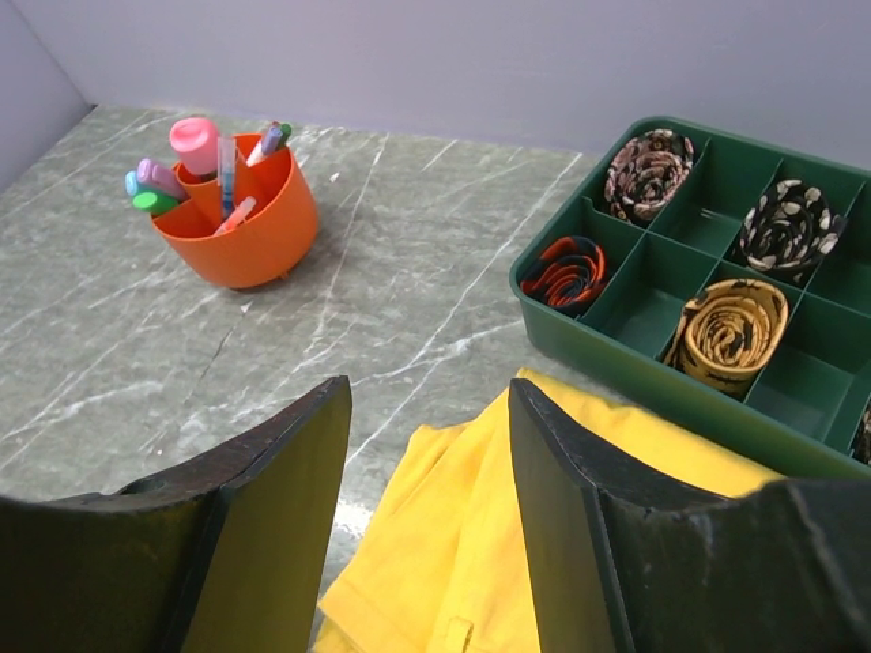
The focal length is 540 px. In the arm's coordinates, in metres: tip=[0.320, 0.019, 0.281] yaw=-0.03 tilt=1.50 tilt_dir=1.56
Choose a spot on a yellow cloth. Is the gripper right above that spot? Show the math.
Yellow cloth: at (433, 581)
Going straight down, the gripper lands at: (505, 566)
Offset right in the picture ≈ -0.050 m
Offset up in the picture ≈ -0.004 m
Picture right, in the arm's axes = (cos(yaw), sin(yaw)) = (cos(-0.03), sin(-0.03)) = (1.000, -0.030)
Picture up, in the arm's axes = (-sin(yaw), cos(yaw)) = (0.030, 1.000)
Move = offset right × picture right + offset up × picture up = -0.050 × (1.000, -0.030) + (-0.004) × (0.030, 1.000) = (-0.050, -0.003) m
Goal = tip + move = (0.320, 0.019) + (-0.050, -0.003) = (0.270, 0.016) m
Distance to move = √((-0.050)² + (-0.003)²) = 0.050 m
Lined up (within 0.02 m)? 0.050 ≥ 0.02, so no
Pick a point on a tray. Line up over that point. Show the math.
Tray: at (648, 272)
Going straight down, the gripper lands at: (505, 566)
Offset right in the picture ≈ 0.134 m
Offset up in the picture ≈ 0.231 m
Picture right, in the arm's axes = (cos(yaw), sin(yaw)) = (cos(-0.03), sin(-0.03)) = (1.000, -0.030)
Picture up, in the arm's axes = (-sin(yaw), cos(yaw)) = (0.030, 1.000)
Move = offset right × picture right + offset up × picture up = 0.134 × (1.000, -0.030) + 0.231 × (0.030, 1.000) = (0.141, 0.227) m
Goal = tip + move = (0.320, 0.019) + (0.141, 0.227) = (0.461, 0.246) m
Distance to move = √(0.141² + 0.227²) = 0.267 m
Lined up before the move (within 0.02 m)? 0.267 ≥ 0.02, so no
